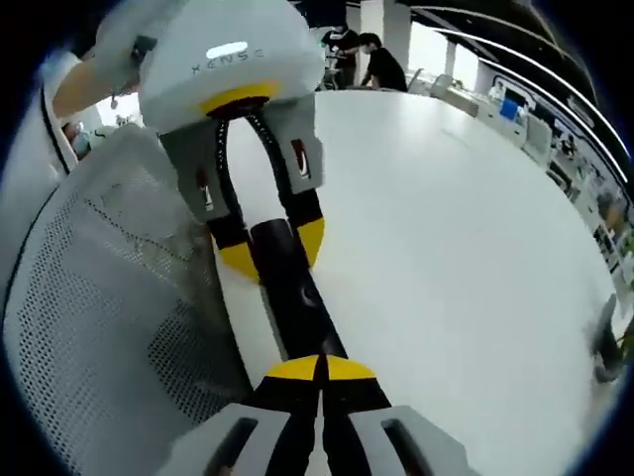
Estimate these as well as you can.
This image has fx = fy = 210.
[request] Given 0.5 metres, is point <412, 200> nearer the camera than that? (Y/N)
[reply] Y
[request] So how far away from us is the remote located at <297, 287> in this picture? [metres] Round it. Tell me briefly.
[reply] Somewhere near 0.15 metres.
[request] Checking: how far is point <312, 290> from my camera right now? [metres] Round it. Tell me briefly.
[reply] About 0.15 metres.
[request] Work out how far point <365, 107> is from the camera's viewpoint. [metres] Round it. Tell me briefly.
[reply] The depth is 0.48 metres.
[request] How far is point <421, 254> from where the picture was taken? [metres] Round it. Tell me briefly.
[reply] I'd estimate 0.19 metres.
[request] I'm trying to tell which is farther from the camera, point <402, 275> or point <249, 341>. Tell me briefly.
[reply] Point <402, 275> is further.
